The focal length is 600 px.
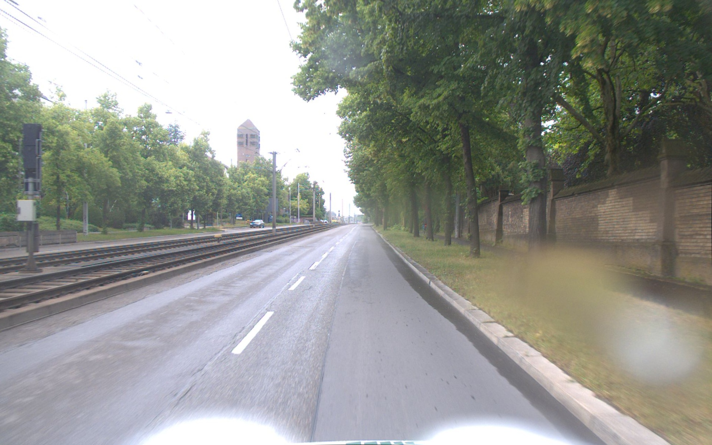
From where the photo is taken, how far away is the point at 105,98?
48931mm

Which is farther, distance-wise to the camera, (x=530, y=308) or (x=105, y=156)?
(x=105, y=156)

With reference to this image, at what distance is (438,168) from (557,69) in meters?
16.2

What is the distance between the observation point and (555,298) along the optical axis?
10.2 metres

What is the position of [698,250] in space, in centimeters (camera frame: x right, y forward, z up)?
(746, 1327, -66)

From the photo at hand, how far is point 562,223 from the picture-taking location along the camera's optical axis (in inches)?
882

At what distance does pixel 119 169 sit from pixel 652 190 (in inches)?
1623

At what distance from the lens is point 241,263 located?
65.6 ft

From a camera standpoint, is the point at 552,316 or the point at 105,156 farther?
the point at 105,156

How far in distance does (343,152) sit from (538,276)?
32356 millimetres

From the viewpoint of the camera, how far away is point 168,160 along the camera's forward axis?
57.7 m

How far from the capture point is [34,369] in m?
5.98

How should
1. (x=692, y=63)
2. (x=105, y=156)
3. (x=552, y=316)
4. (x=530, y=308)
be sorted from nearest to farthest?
(x=552, y=316)
(x=530, y=308)
(x=692, y=63)
(x=105, y=156)

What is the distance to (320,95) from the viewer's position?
19.7 m

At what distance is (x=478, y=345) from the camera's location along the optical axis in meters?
7.38

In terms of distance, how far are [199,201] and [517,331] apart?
67.6 meters

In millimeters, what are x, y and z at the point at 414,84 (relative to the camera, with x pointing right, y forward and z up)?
(1781, 20339, 4339)

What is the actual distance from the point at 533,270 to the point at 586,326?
22.1 feet

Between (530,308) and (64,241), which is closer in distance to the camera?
(530,308)

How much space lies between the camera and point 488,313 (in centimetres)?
922

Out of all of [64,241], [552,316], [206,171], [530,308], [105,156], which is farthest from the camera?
[206,171]

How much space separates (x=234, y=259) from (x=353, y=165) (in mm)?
23330

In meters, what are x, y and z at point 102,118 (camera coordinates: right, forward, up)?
(-20.76, 47.95, 7.68)
